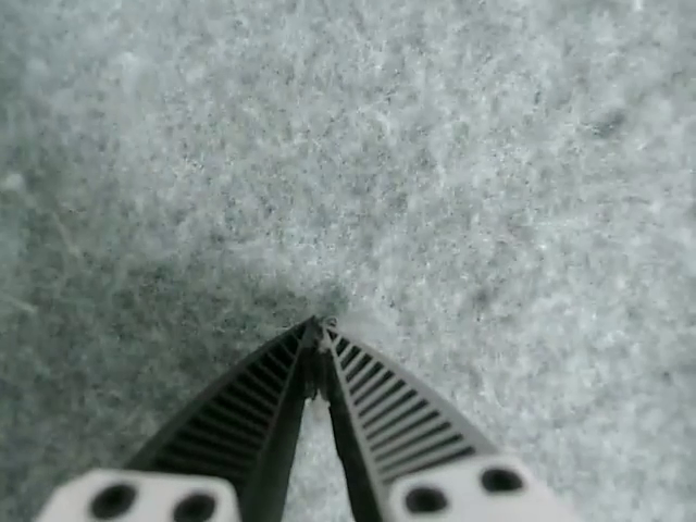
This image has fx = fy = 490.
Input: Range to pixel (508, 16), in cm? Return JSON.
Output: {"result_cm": 14.2}
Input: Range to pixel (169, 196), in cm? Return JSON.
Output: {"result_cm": 13.6}
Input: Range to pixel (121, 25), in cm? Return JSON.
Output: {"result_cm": 13.9}
